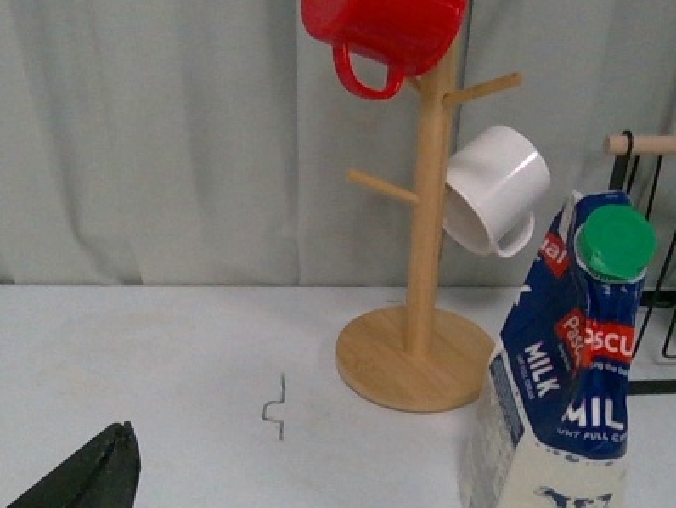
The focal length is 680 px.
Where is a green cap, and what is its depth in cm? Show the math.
Position in the image: (619, 243)
Edges: (590, 216), (643, 269)
Size in pixels = √((643 - 590)² + (269 - 216)²) = 75 px
Real size ≈ 3.0 cm
Depth = focal length × real size / size in pixels = 680 × 3.0 / 75 = 27.2 cm
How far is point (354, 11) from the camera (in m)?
0.337
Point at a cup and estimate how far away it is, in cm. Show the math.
Position in the image: (498, 175)
Edges: (472, 252), (514, 129)
Size in pixels = √((514 - 472)² + (252 - 129)²) = 130 px
Real size ≈ 8.9 cm
Depth = focal length × real size / size in pixels = 680 × 8.9 / 130 = 46.6 cm
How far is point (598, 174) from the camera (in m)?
0.550
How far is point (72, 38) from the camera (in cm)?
47.7
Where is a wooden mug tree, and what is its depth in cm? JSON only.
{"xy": [415, 357], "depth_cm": 50.9}
